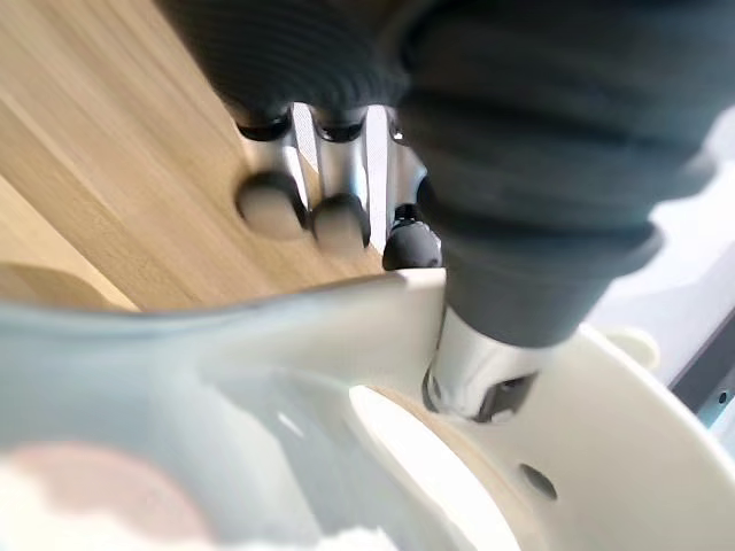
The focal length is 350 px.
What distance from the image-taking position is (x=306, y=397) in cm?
10.2

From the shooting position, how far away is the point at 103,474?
0.295 feet

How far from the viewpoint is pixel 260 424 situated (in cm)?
10.1

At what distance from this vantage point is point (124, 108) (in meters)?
0.111

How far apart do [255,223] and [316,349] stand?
36 millimetres

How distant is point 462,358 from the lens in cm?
7.1

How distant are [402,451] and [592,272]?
0.089 metres

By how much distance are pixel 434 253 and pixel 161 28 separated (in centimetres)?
10.2

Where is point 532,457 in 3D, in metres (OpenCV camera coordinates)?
(0.043, 0.048, 0.097)

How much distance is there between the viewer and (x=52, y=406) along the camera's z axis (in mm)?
90

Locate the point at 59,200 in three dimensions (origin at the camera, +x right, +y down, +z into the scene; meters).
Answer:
(-0.111, -0.030, 0.121)

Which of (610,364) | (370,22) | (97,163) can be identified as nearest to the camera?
(370,22)

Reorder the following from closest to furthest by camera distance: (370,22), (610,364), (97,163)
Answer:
1. (370,22)
2. (610,364)
3. (97,163)

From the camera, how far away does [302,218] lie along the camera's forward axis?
9.0cm

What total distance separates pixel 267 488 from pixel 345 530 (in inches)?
1.10

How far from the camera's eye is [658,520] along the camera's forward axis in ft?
0.271

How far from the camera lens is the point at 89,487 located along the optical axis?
0.288 feet

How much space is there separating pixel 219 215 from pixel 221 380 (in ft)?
0.206

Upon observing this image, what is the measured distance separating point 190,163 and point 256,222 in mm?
54

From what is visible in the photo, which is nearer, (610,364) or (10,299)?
(610,364)

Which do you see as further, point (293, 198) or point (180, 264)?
point (180, 264)

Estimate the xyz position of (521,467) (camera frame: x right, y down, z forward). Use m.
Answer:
(0.042, 0.053, 0.102)

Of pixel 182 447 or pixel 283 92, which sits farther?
pixel 182 447
